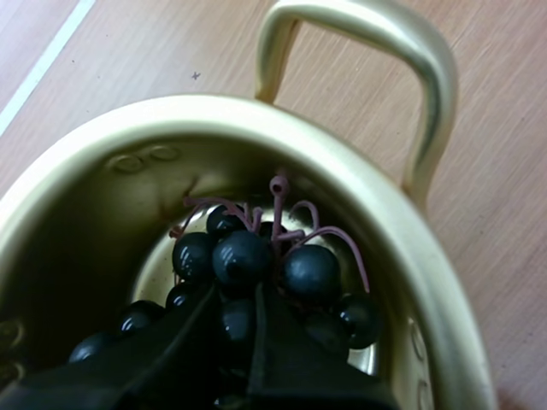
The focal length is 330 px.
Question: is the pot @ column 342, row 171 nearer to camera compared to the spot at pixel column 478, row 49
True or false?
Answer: true

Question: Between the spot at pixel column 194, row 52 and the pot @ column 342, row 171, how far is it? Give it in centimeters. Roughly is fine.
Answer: roughly 15 centimeters

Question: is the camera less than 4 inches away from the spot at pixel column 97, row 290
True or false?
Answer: false

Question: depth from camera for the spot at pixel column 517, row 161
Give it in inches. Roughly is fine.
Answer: roughly 5 inches

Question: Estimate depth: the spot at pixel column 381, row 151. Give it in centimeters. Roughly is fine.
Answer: roughly 15 centimeters

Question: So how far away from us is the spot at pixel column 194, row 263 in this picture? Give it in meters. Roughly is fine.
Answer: roughly 0.12 meters

